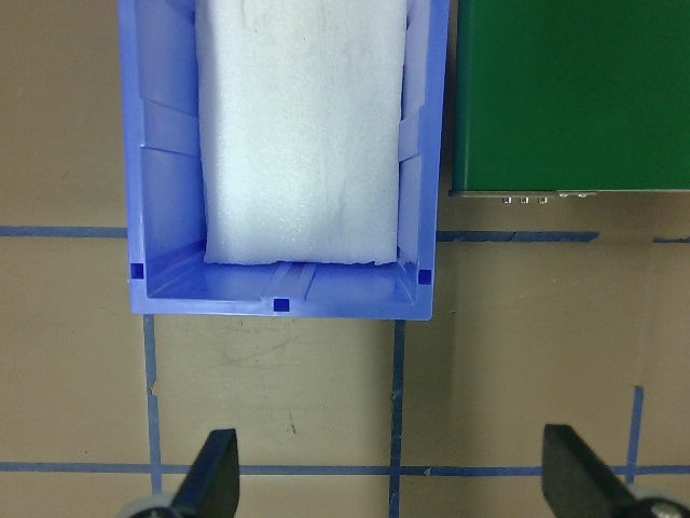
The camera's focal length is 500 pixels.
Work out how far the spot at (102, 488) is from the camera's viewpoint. 50.3 cm.
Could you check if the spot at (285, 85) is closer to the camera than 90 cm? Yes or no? Yes.
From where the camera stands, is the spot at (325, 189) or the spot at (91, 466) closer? The spot at (325, 189).
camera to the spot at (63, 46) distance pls 43.5 cm.
